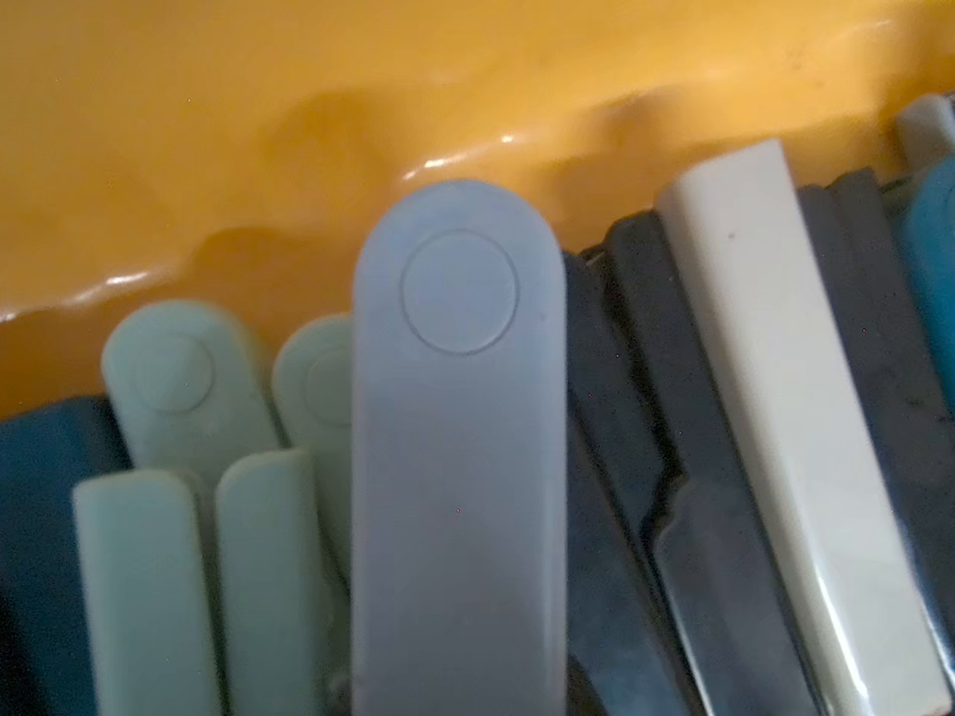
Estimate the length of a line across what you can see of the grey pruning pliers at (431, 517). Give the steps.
Physical span ≈ 3.0 cm
Edge pixels: (352, 517), (567, 517)
Apparent span = 567 − 352 = 215 px
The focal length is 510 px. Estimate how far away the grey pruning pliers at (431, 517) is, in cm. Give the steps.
Depth = focal length × physical span ÷ apparent span = 510 × 3.0 ÷ 215 = 7.1 cm
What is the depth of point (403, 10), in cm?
9.3
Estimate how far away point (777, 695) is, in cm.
11.8
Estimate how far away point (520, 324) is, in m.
0.069
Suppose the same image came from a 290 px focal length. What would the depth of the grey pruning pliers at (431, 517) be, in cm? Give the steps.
Depth = focal length × physical span ÷ apparent span = 290 × 3.0 ÷ 215 = 4.0 cm
